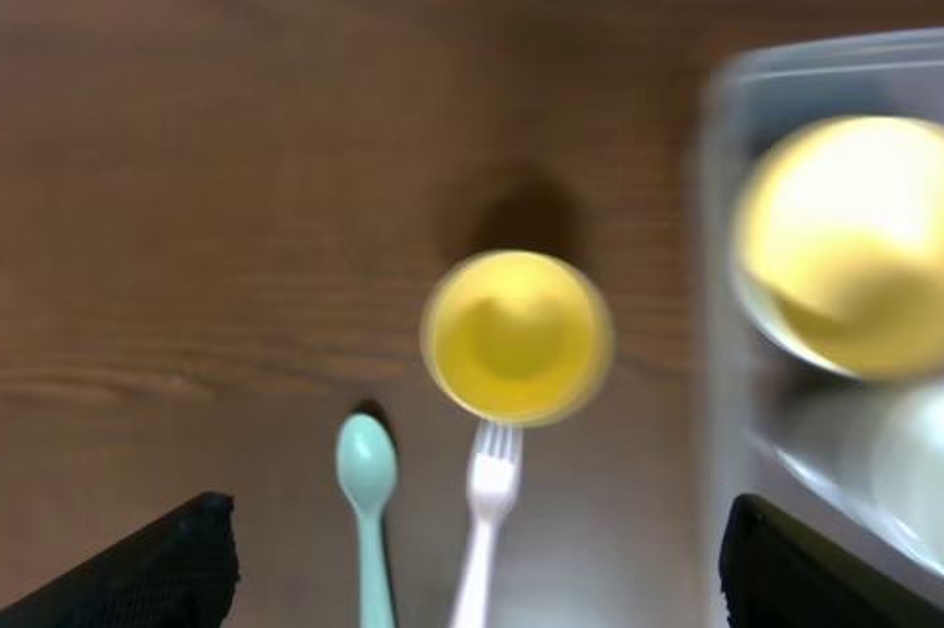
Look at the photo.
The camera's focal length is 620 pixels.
The green spoon at (366,469) lies roughly 26.8 centimeters from the fingertips.
For the fingers to line up with the white fork at (493,478), the hand should shift 1.4 centimeters right.
With respect to the gripper tips, the lateral displacement of the yellow bowl at (514,330) is 2.1 centimeters right.
Along the tool axis, the white fork at (493,478) sits beyond the tool tip by 20.0 centimeters.
